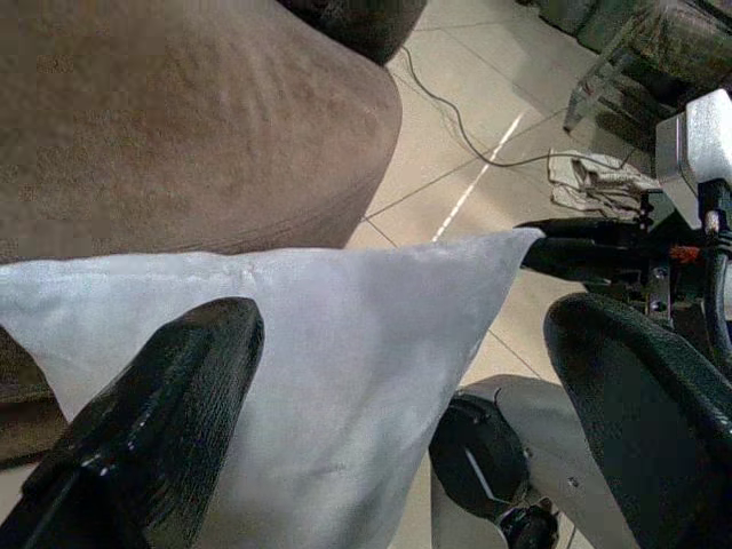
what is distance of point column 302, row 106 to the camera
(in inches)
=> about 13.4 in
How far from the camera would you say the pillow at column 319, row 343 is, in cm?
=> about 22.1 cm
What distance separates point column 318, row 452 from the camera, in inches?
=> about 9.8 in
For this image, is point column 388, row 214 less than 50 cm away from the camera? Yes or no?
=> no
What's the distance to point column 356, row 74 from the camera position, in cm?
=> about 41.9 cm
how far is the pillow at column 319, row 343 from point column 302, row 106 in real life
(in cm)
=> about 19.6 cm
